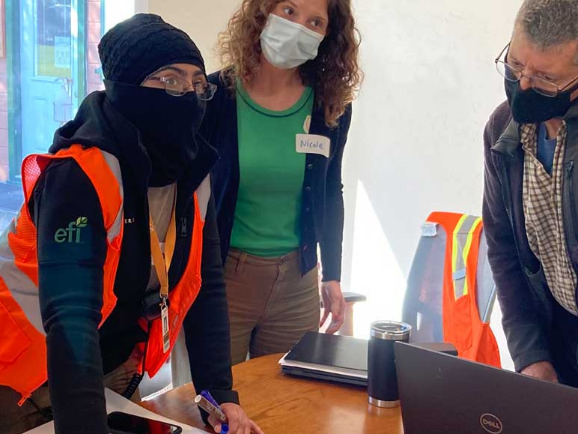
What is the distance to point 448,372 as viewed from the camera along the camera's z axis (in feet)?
4.42

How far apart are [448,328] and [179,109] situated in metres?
1.57

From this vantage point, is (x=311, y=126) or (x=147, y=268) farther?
(x=311, y=126)

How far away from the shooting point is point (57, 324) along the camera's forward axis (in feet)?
4.13

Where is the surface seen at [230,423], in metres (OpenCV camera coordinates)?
(-0.11, 0.38, 1.51)

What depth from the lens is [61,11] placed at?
3630mm

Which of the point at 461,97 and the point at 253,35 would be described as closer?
the point at 253,35

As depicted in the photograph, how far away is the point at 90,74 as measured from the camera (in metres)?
3.70

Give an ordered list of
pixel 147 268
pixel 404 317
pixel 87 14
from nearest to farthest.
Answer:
pixel 147 268 → pixel 404 317 → pixel 87 14

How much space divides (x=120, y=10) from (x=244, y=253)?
175 cm

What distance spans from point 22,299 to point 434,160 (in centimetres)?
260

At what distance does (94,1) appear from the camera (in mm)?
3628

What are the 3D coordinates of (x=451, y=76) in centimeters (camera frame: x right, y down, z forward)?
(69, -60, 368)

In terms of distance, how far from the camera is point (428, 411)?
54.9 inches

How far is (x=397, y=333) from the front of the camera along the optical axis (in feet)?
5.50

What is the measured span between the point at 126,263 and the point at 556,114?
0.87m

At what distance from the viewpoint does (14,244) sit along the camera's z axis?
149cm

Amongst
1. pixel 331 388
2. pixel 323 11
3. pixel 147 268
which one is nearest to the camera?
pixel 147 268

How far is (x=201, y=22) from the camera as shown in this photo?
3784 millimetres

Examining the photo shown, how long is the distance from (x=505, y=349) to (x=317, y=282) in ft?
4.81

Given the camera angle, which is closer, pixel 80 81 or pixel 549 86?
pixel 549 86

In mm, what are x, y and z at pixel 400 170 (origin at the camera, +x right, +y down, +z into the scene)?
(511, -211, 3902)

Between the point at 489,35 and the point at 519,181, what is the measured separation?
6.32 feet
